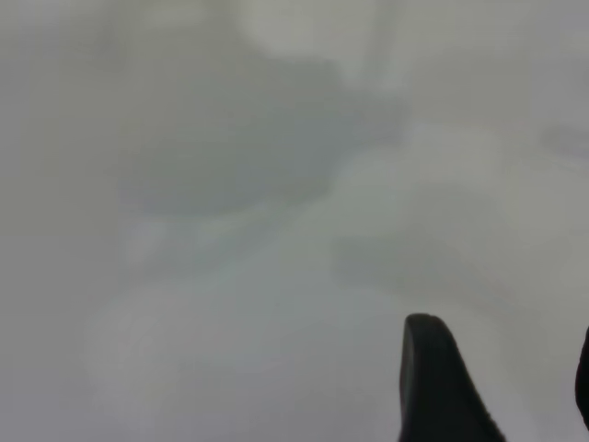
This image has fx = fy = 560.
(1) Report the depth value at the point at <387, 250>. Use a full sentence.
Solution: The point at <387, 250> lies at roughly 10.7 inches from the camera.
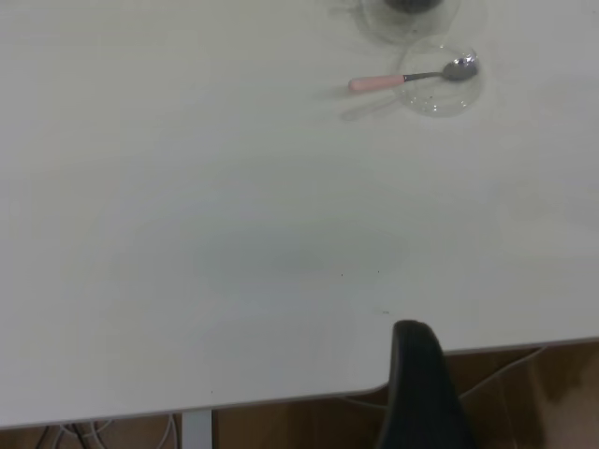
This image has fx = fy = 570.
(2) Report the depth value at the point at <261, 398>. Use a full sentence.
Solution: The point at <261, 398> lies at roughly 17.3 inches from the camera.
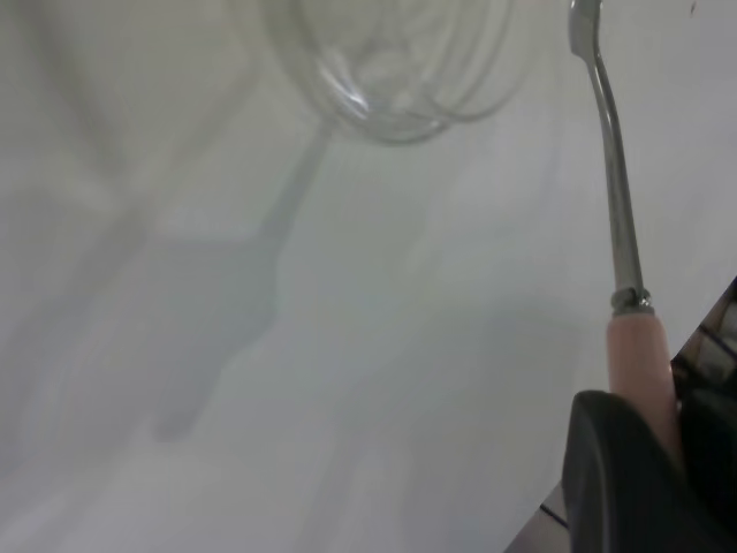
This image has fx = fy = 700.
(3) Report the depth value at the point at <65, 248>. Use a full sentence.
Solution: The point at <65, 248> lies at roughly 5.2 inches from the camera.
